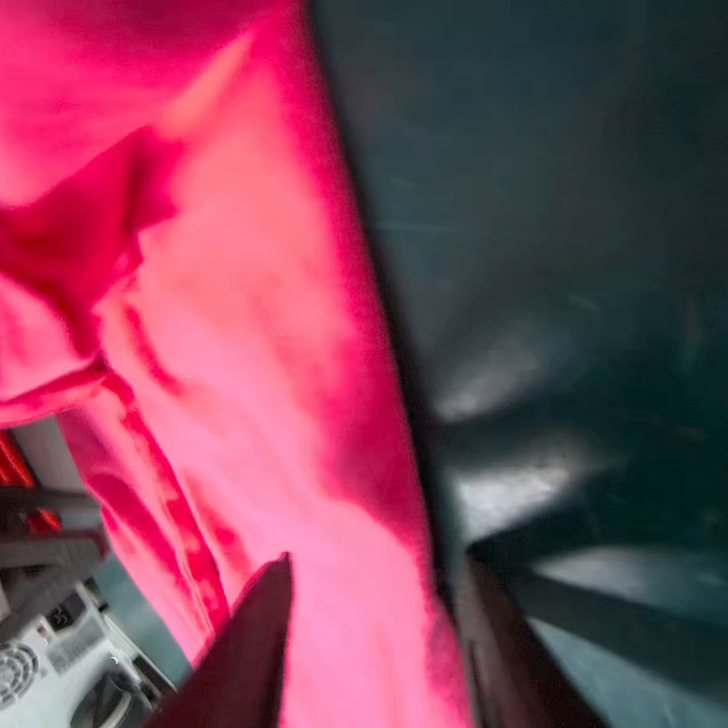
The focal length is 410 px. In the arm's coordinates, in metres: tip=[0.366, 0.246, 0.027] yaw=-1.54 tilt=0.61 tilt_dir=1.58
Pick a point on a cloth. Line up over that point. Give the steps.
Cloth: at (147, 294)
Going straight down, the gripper lands at: (386, 558)
Offset right in the image ≈ -0.078 m
Offset up in the image ≈ 0.051 m
Image right, in the arm's axes = (cos(yaw), sin(yaw)) = (cos(-1.54), sin(-1.54)) = (0.031, -1.000)
Image up, in the arm's axes = (-sin(yaw), cos(yaw)) = (1.000, 0.031)
Move = offset right × image right + offset up × image up = -0.078 × (0.031, -1.000) + 0.051 × (1.000, 0.031) = (0.049, 0.080) m
New position = tip + move = (0.366, 0.246) + (0.049, 0.080) = (0.415, 0.326) m
Length of the move = √(0.049² + 0.080²) = 0.094 m
Lined up to begin with (within 0.02 m)? 0.094 ≥ 0.02, so no
